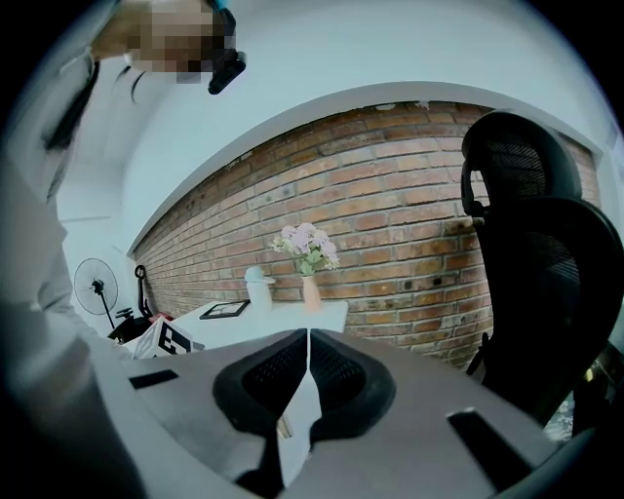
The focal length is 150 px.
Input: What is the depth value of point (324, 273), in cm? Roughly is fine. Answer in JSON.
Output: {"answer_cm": 54}
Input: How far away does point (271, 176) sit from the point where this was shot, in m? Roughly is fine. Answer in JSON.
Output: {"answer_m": 0.55}
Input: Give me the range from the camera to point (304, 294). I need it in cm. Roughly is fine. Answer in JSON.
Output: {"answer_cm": 50}
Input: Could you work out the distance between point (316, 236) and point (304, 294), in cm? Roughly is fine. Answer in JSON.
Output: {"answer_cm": 22}
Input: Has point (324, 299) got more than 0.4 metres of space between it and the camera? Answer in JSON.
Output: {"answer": true}
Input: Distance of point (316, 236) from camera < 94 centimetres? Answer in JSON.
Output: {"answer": true}
